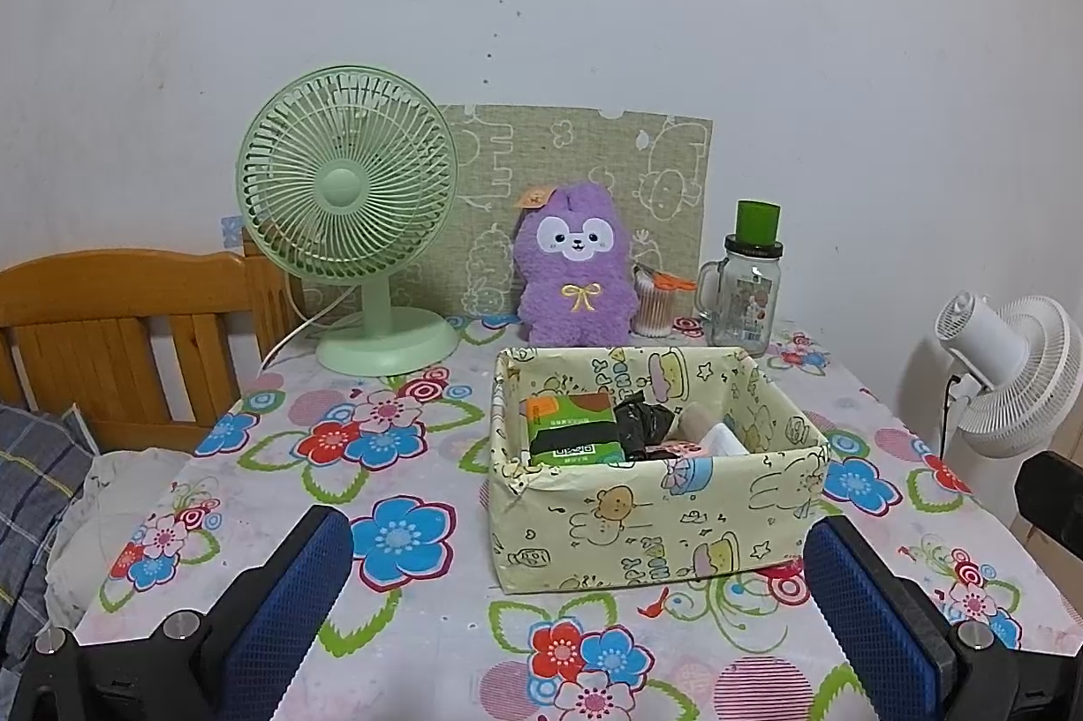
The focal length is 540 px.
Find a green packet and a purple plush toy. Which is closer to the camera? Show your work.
Green packet: pixel (571, 431), depth ≈ 31.8 cm
Purple plush toy: pixel (574, 266), depth ≈ 62.0 cm
Comparison: 31.8 < 62.0
Answer: green packet
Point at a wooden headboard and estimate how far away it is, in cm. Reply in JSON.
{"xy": [111, 338], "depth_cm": 65.4}
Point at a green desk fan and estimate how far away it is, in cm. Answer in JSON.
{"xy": [350, 207], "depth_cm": 45.1}
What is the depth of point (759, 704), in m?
0.238
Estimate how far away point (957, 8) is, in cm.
60.5
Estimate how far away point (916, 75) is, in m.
0.658
